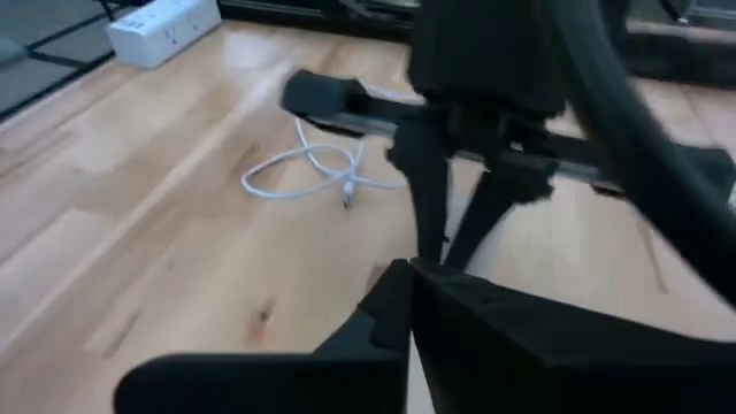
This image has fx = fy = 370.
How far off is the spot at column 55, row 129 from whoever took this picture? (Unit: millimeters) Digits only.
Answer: 328
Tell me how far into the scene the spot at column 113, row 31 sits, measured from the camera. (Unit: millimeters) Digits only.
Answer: 382
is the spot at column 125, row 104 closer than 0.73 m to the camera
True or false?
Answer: true
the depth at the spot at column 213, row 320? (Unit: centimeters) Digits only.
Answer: 21.1
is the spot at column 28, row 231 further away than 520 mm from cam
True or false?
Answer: false
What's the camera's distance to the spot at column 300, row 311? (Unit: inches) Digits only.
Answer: 8.5
